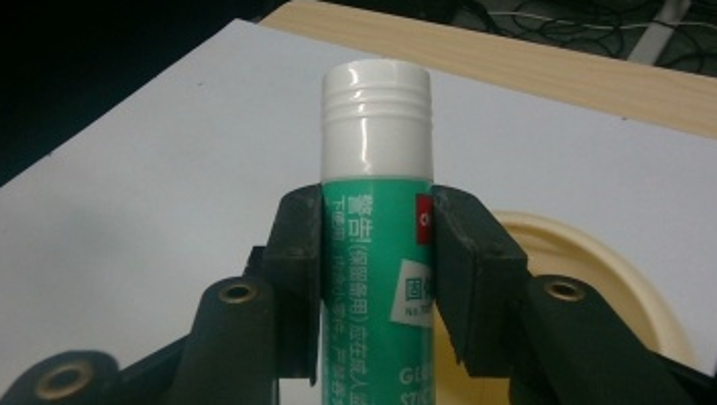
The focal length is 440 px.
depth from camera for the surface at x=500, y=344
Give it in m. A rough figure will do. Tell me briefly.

It's about 0.07 m away.

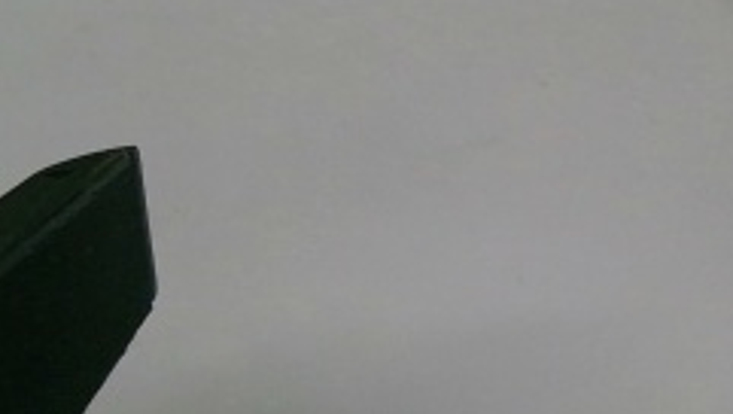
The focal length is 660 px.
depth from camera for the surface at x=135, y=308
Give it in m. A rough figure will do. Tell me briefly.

It's about 0.09 m away.

